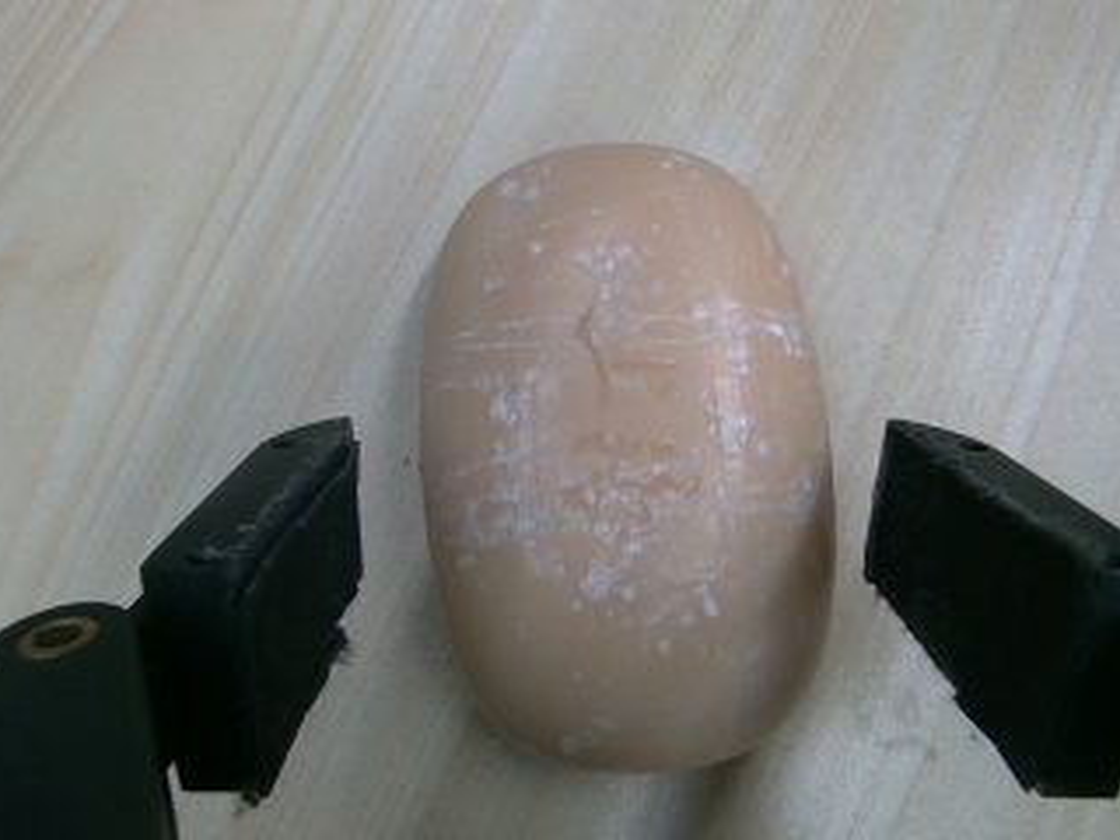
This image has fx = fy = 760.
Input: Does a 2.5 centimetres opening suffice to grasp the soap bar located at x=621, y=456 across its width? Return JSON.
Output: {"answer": false}
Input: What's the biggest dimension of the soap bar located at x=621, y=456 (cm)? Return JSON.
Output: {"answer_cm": 8.9}
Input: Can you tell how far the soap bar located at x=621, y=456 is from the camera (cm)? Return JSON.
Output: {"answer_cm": 10.0}
